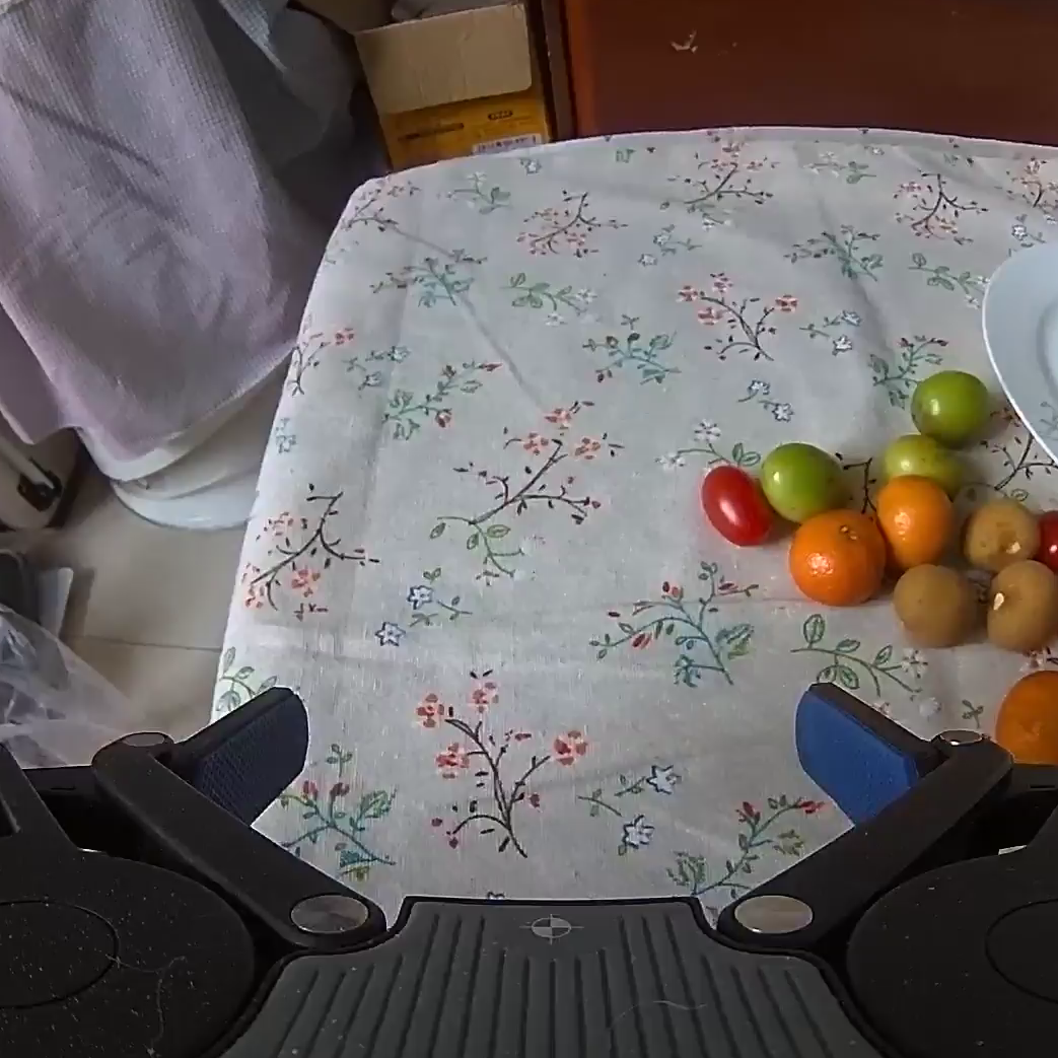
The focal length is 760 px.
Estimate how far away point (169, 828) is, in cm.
7.2
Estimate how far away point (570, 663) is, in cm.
24.0
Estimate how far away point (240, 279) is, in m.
0.52
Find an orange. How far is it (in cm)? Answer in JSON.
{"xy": [836, 554], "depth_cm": 22.8}
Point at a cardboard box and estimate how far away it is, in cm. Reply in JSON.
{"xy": [452, 82], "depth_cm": 48.6}
